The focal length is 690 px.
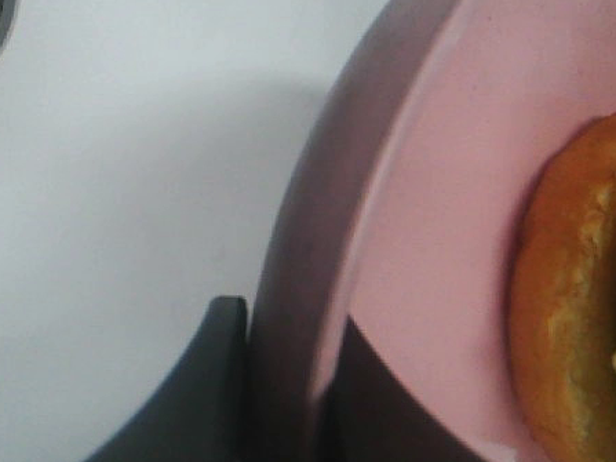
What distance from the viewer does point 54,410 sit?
0.797 feet

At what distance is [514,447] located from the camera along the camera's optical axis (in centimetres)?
16.2

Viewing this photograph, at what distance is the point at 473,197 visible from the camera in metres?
0.148

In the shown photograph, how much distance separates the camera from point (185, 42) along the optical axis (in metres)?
0.250

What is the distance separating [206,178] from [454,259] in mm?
140

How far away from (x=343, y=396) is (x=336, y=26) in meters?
0.233

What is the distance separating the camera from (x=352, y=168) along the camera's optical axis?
0.087 meters

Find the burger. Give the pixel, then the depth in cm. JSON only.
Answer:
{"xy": [598, 319], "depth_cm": 14.6}

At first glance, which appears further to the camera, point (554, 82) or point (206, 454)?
point (554, 82)

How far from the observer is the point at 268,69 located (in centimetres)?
27.5

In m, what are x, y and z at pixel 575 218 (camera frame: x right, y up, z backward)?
(0.055, 0.003, -0.147)

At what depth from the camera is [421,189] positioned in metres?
0.138

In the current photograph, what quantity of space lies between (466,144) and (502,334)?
0.146ft

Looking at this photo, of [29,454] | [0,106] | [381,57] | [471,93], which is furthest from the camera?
[29,454]

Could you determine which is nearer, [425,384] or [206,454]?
[206,454]

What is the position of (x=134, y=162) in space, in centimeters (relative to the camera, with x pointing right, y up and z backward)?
(-6.3, 2.5, -24.5)

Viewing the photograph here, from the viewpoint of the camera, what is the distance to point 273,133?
282 mm

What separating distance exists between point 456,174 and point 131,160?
0.456ft
